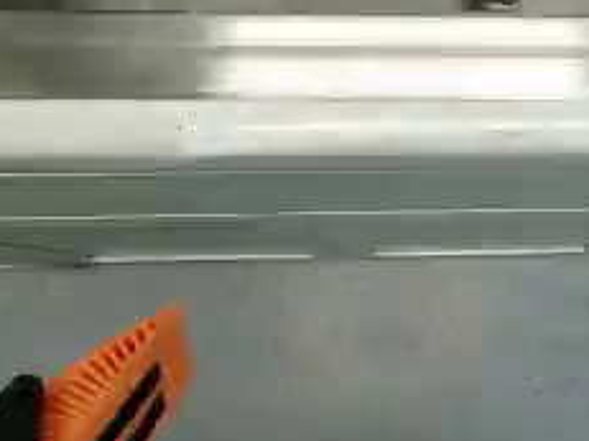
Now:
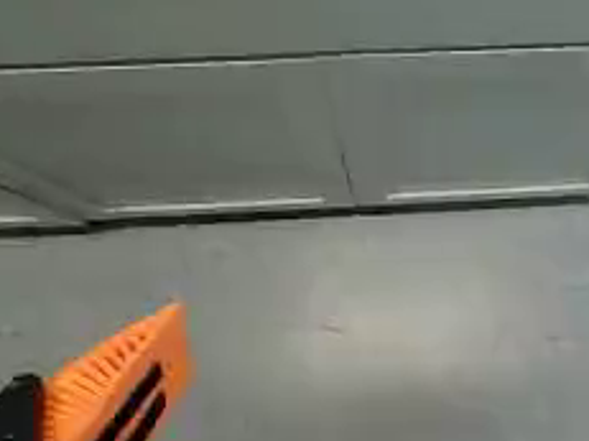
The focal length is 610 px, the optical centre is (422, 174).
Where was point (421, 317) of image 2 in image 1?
[407, 365]
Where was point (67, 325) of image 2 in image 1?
[53, 361]
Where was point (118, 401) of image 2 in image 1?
on the gripper
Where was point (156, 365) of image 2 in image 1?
on the gripper
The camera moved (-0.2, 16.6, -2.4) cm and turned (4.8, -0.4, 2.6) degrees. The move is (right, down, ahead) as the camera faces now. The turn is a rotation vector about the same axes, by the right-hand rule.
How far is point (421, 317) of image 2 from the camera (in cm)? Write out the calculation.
Match in image 1: (407, 365)
Lens distortion: small
Without the rotation = (407, 365) rotated by (-4.8, 0.4, -2.6) degrees = (421, 423)
Disparity in y = 423 − 317 = 106 px
Pixels from centre = 423 − 174 = 249 px
Depth = (focal length × move down − pixels from centre × move ahead) / disparity = (610 × 16.6 − 249 × (-2.4)) / 106 = (10126 − (-597.6)) / 106 = 10723.6 / 106 = 101.2 cm
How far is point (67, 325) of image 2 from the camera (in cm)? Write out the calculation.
Match in image 1: (53, 361)
Lens distortion: small
Without the rotation = (53, 361) rotated by (-4.8, 0.4, -2.6) degrees = (58, 435)
Disparity in y = 435 − 325 = 110 px
Pixels from centre = 435 − 174 = 261 px
Depth = (focal length × move down − pixels from centre × move ahead) / disparity = (610 × 16.6 − 261 × (-2.4)) / 110 = (10126 − (-626.4)) / 110 = 10752.4 / 110 = 97.7 cm
